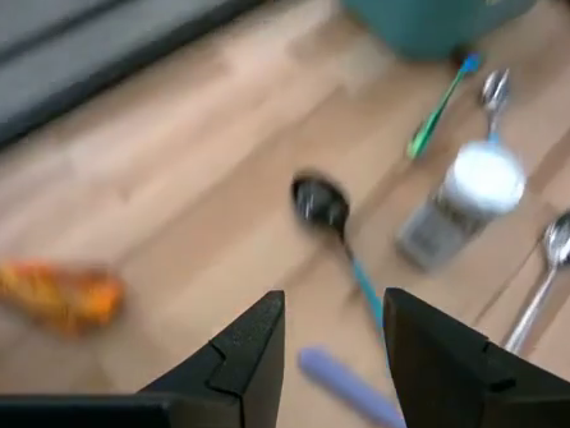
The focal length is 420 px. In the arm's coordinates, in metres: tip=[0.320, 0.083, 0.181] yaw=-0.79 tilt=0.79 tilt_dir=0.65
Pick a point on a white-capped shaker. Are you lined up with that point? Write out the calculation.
White-capped shaker: pixel (459, 203)
Spot straight below the gripper: (278, 379)
Offset right in the image ≈ 0.102 m
Offset up in the image ≈ 0.095 m
Image right, in the arm's axes = (cos(yaw), sin(yaw)) = (cos(-0.79), sin(-0.79)) = (0.704, -0.710)
Image up, in the arm's axes = (-sin(yaw), cos(yaw)) = (0.710, 0.704)
Move = offset right × image right + offset up × image up = 0.102 × (0.704, -0.710) + 0.095 × (0.710, 0.704) = (0.139, -0.006) m
Goal = tip + move = (0.320, 0.083) + (0.139, -0.006) = (0.459, 0.077) m
Length of the move = √(0.139² + (-0.006)²) = 0.139 m
Lined up (within 0.02 m)? 0.139 ≥ 0.02, so no
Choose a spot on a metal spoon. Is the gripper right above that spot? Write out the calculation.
Metal spoon: pixel (556, 256)
Spot straight below the gripper: (278, 379)
Offset right in the image ≈ 0.231 m
Offset up in the image ≈ 0.098 m
Image right, in the arm's axes = (cos(yaw), sin(yaw)) = (cos(-0.79), sin(-0.79)) = (0.704, -0.710)
Image up, in the arm's axes = (-sin(yaw), cos(yaw)) = (0.710, 0.704)
Move = offset right × image right + offset up × image up = 0.231 × (0.704, -0.710) + 0.098 × (0.710, 0.704) = (0.232, -0.095) m
Goal = tip + move = (0.320, 0.083) + (0.232, -0.095) = (0.552, -0.012) m
Length of the move = √(0.232² + (-0.095)²) = 0.251 m
Lined up (within 0.02 m)? 0.251 ≥ 0.02, so no
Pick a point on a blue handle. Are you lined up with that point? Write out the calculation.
Blue handle: pixel (366, 285)
Spot straight below the gripper: (278, 379)
Offset right in the image ≈ 0.067 m
Offset up in the image ≈ 0.069 m
Image right, in the arm's axes = (cos(yaw), sin(yaw)) = (cos(-0.79), sin(-0.79)) = (0.704, -0.710)
Image up, in the arm's axes = (-sin(yaw), cos(yaw)) = (0.710, 0.704)
Move = offset right × image right + offset up × image up = 0.067 × (0.704, -0.710) + 0.069 × (0.710, 0.704) = (0.096, 0.001) m
Goal = tip + move = (0.320, 0.083) + (0.096, 0.001) = (0.416, 0.084) m
Length of the move = √(0.096² + 0.001²) = 0.096 m
Lined up (within 0.02 m)? 0.096 ≥ 0.02, so no
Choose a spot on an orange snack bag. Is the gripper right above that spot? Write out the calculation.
Orange snack bag: pixel (51, 293)
Spot straight below the gripper: (278, 379)
Offset right in the image ≈ -0.125 m
Offset up in the image ≈ 0.033 m
Image right, in the arm's axes = (cos(yaw), sin(yaw)) = (cos(-0.79), sin(-0.79)) = (0.704, -0.710)
Image up, in the arm's axes = (-sin(yaw), cos(yaw)) = (0.710, 0.704)
Move = offset right × image right + offset up × image up = -0.125 × (0.704, -0.710) + 0.033 × (0.710, 0.704) = (-0.065, 0.112) m
Goal = tip + move = (0.320, 0.083) + (-0.065, 0.112) = (0.255, 0.195) m
Length of the move = √((-0.065)² + 0.112²) = 0.129 m
Lined up (within 0.02 m)? 0.129 ≥ 0.02, so no
